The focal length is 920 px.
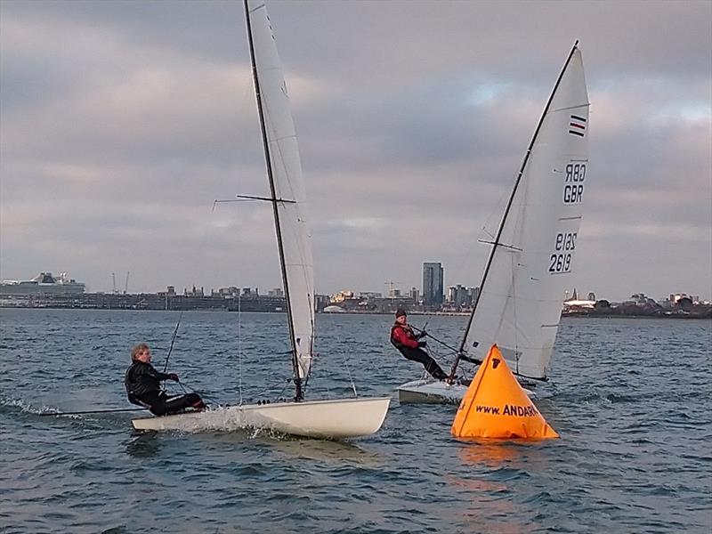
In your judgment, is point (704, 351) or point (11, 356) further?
point (704, 351)

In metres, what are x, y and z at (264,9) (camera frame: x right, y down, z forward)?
(-1.37, -3.88, 13.88)

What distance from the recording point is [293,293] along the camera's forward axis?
14.1 meters

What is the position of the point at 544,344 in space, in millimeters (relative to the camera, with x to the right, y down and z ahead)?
(4231, 1751, 20719)

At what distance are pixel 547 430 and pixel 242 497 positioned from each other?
612 cm

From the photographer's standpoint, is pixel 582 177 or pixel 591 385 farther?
pixel 591 385

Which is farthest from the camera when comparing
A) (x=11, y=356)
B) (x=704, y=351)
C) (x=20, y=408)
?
(x=704, y=351)

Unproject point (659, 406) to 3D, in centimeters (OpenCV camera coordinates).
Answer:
(666, 306, 2025)

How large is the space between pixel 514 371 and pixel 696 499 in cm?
981

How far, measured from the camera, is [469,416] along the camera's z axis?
579 inches

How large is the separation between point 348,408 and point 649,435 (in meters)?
5.62

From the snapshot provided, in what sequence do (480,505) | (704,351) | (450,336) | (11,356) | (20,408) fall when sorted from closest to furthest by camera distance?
(480,505) → (20,408) → (11,356) → (704,351) → (450,336)

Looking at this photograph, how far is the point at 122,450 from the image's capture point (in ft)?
44.5

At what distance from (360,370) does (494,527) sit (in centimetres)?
2071

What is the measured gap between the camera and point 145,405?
14680 mm

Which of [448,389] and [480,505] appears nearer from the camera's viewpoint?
[480,505]

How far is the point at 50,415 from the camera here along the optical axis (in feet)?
56.5

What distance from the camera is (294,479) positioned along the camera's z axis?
11.6 meters

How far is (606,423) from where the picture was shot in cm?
1716

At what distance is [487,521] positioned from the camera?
976cm

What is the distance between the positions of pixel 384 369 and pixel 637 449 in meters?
16.7

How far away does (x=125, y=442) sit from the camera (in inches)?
558

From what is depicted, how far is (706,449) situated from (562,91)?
28.4ft
